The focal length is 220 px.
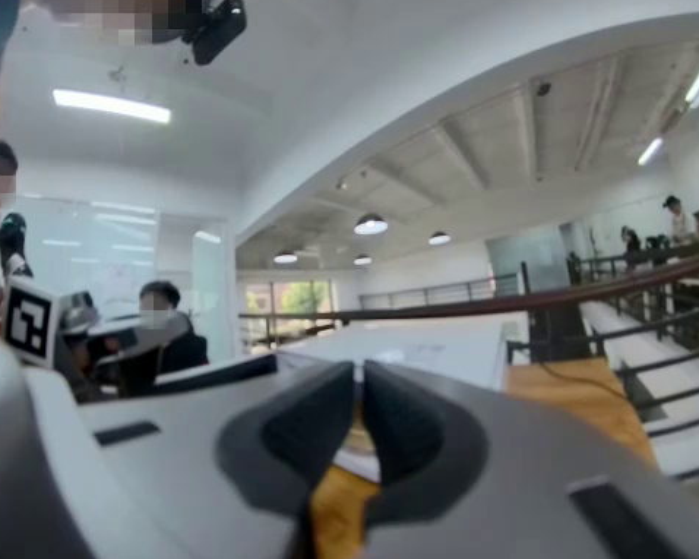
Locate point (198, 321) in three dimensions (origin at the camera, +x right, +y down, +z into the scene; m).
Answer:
(-2.147, 0.626, 2.806)

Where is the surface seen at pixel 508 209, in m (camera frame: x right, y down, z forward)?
(3.646, -1.534, 4.244)

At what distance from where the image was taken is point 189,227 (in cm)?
275.0

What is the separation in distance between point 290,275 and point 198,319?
275.7cm

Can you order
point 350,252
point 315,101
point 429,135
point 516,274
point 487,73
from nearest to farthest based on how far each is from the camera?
1. point 487,73
2. point 315,101
3. point 429,135
4. point 516,274
5. point 350,252

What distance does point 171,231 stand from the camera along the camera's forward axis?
8.348ft

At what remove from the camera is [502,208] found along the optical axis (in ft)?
14.200

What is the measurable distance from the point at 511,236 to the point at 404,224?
2.668 m

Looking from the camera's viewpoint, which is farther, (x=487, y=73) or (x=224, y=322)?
(x=224, y=322)

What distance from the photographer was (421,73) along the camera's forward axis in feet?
3.244

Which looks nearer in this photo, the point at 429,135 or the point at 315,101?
the point at 315,101

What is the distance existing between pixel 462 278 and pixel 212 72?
5752 millimetres

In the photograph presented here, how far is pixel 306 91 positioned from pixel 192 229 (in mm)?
2413

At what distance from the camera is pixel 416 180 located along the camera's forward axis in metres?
4.357

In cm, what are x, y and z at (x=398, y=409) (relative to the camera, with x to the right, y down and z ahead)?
(1.9, 5.1, 7.9)

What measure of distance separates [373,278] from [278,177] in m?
3.886

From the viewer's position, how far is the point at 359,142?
1354 mm

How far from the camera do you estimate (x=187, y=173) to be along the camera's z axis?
2552 millimetres

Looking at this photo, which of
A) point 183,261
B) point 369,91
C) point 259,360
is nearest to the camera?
point 259,360

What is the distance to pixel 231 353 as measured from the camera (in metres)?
2.806

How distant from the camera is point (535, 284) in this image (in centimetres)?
402.3

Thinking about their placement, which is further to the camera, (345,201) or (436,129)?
(345,201)

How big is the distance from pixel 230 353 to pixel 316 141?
9.298ft
